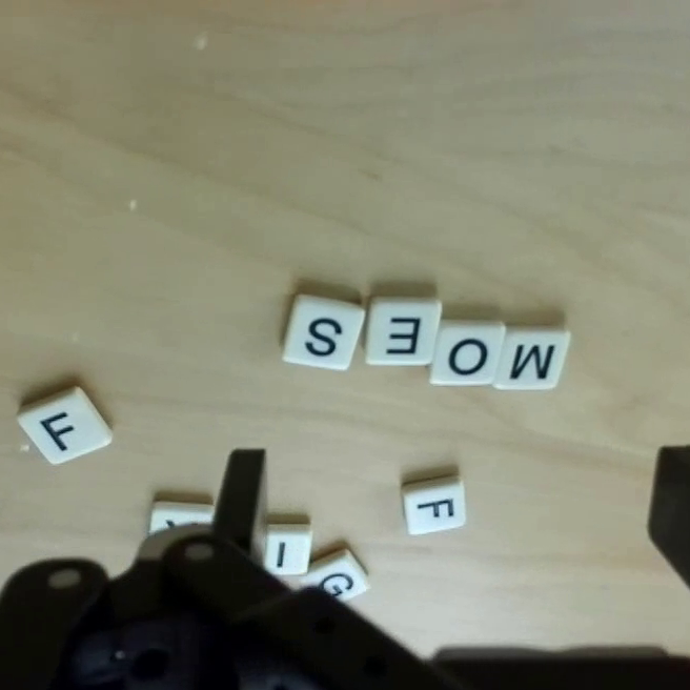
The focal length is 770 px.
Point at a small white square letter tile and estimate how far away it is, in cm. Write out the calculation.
Position in the image: (434, 498)
Edge pixels: (404, 511), (464, 500)
Apparent size = sqrt((464 - 404)^2 + (511 - 500)^2) = 61 px
True size ≈ 1.9 cm
Depth = focal length * true size / apparent size = 770 * 1.9 / 61 = 24.0 cm
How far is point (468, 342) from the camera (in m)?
0.21
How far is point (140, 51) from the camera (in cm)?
16.3
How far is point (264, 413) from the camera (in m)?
0.22
